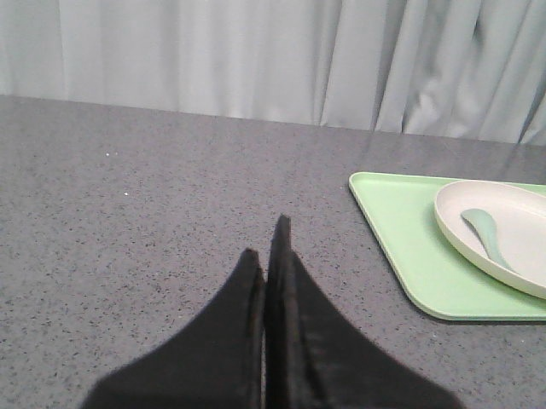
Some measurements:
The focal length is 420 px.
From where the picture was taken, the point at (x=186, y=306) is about 36 cm away.
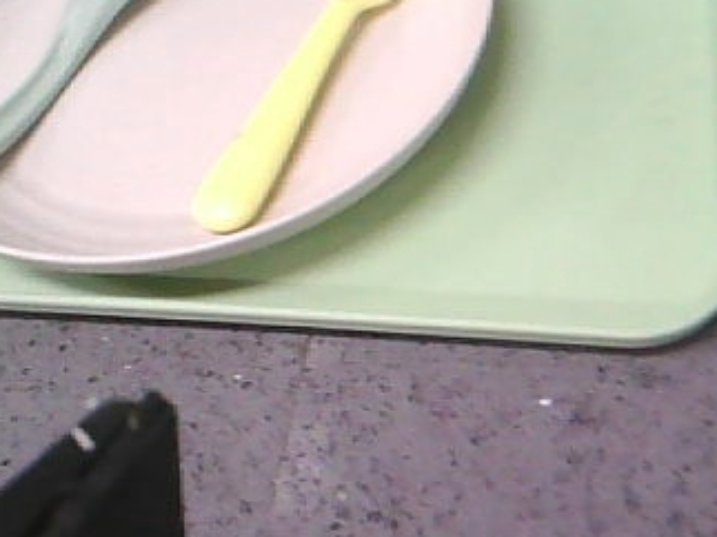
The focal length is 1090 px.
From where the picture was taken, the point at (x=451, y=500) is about 30 cm away.
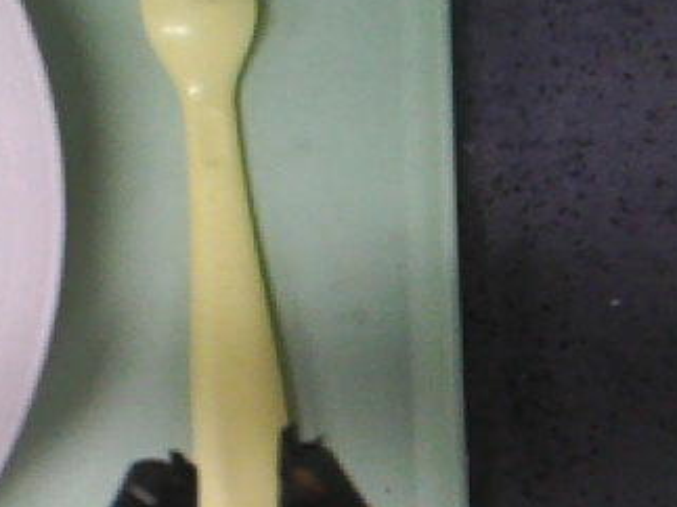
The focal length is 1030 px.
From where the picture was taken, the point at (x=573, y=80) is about 24 cm away.
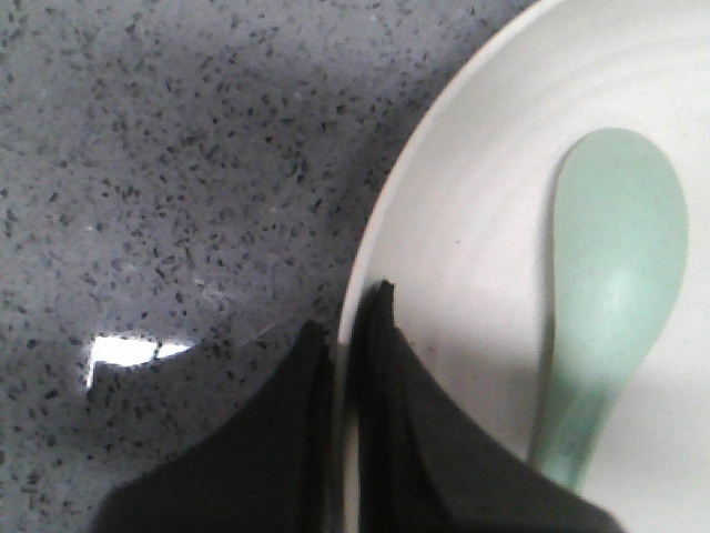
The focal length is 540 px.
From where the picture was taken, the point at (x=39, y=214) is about 14 cm away.
